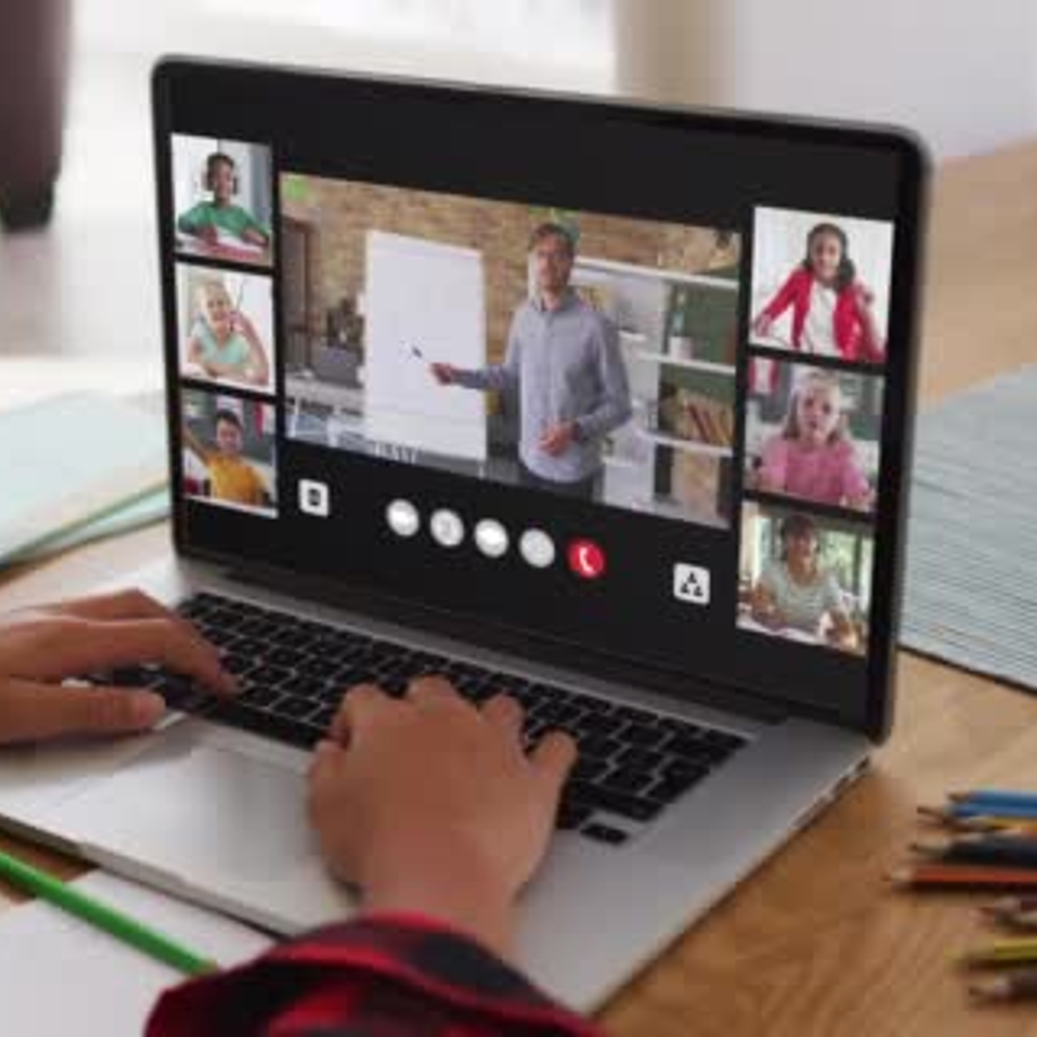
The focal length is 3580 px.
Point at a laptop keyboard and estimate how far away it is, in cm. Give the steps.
Position in the image: (341, 659)
Edge pixels: (95, 678), (711, 769)
Size in pixels = √((711 − 95)² + (769 − 678)²) = 623 px
Physical size ≈ 24.4 cm
Depth = focal length × physical size ÷ size in pixels = 3580 × 24.4 ÷ 623 = 140.2 cm
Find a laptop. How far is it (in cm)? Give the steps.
Position in the image: (503, 526)
Edge pixels: (144, 876), (873, 128)
Size in pixels = √((873 − 144)² + (876 − 128)²) = 1044 px
Physical size ≈ 40.7 cm
Depth = focal length × physical size ÷ size in pixels = 3580 × 40.7 ÷ 1044 = 139.6 cm
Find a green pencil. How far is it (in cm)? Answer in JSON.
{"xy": [63, 896], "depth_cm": 130.0}
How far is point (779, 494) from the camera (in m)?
1.361
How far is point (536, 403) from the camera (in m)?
1.421
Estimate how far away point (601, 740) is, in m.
1.375
